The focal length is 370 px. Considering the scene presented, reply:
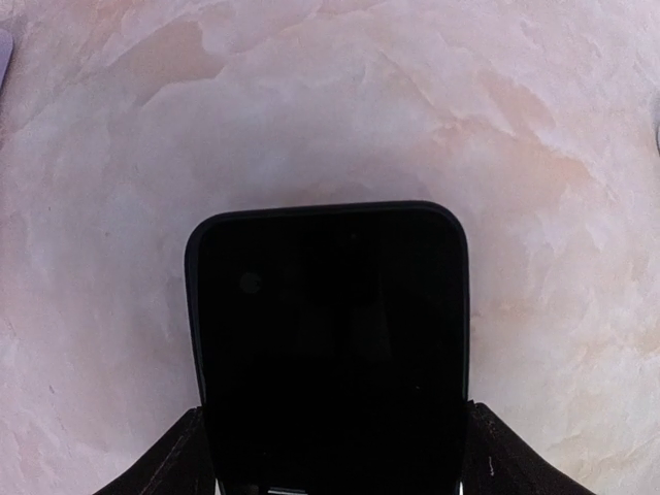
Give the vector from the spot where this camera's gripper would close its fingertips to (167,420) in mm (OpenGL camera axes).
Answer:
(-52, -3, -2)

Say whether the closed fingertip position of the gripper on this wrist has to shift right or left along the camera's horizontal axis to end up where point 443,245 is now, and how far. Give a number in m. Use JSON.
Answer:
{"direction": "right", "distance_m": 0.027}

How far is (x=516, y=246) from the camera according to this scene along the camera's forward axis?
0.10 meters

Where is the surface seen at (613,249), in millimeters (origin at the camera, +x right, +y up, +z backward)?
(94, 0, -96)

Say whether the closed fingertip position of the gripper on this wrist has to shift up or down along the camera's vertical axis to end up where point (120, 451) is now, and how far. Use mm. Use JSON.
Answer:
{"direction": "down", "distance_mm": 19}

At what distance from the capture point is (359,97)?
0.10m

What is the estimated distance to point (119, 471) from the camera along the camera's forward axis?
0.317 feet

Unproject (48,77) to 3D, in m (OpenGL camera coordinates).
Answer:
(-0.106, 0.064, -0.097)

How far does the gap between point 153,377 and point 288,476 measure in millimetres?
49

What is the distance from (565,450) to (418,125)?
121mm

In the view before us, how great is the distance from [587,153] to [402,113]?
0.06m

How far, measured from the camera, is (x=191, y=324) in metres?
0.09

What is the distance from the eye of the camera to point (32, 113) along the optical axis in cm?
9.7

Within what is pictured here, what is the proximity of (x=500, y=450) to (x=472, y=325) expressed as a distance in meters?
0.04

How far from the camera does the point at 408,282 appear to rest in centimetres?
8.9

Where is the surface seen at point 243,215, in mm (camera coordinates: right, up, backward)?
(-22, 8, -90)

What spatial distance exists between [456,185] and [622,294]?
0.07 meters

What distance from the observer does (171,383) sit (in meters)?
0.10

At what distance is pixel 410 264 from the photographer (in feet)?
0.29

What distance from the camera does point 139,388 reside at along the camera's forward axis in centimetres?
9.7

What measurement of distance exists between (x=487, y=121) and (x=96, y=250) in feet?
0.41

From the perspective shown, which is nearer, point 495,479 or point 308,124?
point 495,479

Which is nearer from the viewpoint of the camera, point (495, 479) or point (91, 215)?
point (495, 479)

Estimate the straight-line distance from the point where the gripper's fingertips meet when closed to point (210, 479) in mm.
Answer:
40

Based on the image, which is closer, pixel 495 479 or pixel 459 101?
pixel 495 479
